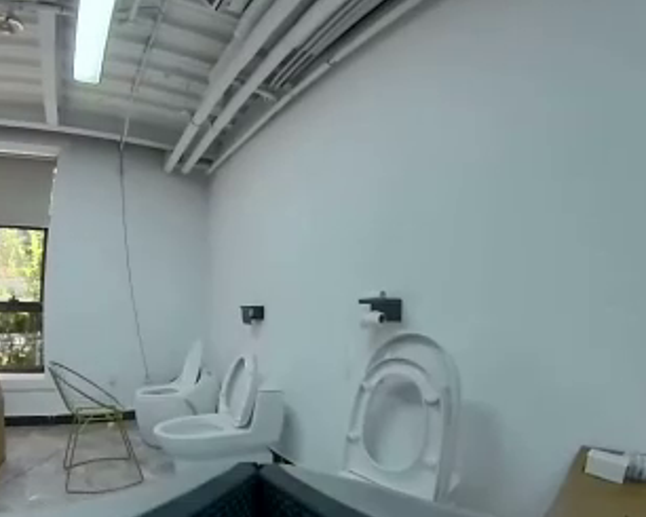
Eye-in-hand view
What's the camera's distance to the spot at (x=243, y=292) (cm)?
246 centimetres.

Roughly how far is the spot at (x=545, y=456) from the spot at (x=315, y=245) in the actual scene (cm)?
146 centimetres.

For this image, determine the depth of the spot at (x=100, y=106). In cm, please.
235 centimetres.

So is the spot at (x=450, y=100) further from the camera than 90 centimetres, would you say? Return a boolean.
True

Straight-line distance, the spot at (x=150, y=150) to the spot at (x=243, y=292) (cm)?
183 centimetres.

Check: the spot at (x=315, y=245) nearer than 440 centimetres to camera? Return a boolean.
True

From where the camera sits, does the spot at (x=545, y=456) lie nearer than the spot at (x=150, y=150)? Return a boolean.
True

